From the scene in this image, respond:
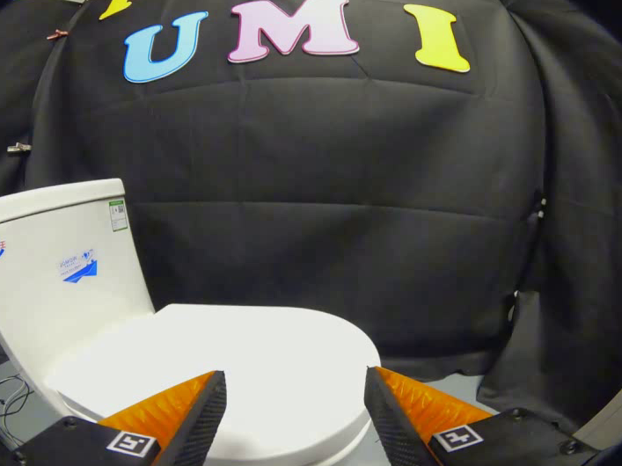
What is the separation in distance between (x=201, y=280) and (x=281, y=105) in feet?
2.12

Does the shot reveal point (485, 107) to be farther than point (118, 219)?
Yes

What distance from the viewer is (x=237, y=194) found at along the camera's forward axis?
0.75m

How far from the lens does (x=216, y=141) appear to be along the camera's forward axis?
2.310ft

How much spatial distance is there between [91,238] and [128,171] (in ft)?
1.50

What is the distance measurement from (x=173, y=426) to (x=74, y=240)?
0.47m

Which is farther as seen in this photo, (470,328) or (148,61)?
(470,328)

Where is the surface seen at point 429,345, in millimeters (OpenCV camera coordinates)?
(416, 435, 843)

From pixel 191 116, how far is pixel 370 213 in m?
0.58

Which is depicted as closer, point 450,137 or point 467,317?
point 450,137

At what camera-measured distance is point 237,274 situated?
0.83 m

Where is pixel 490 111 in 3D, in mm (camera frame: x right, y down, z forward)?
(493, -387, 584)

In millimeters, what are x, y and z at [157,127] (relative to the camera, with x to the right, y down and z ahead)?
(-448, -370, 698)

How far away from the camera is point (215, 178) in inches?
29.08

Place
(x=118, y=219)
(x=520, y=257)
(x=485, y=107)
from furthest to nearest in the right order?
1. (x=520, y=257)
2. (x=485, y=107)
3. (x=118, y=219)

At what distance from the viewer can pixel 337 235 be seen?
757 mm

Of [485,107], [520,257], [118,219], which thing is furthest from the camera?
[520,257]

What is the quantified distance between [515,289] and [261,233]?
2.745 feet

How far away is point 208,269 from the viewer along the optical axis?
0.83 m

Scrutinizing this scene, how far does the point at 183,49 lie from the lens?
59.9 centimetres

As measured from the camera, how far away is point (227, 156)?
717mm

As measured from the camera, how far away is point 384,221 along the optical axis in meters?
0.73

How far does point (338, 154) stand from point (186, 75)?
520 millimetres
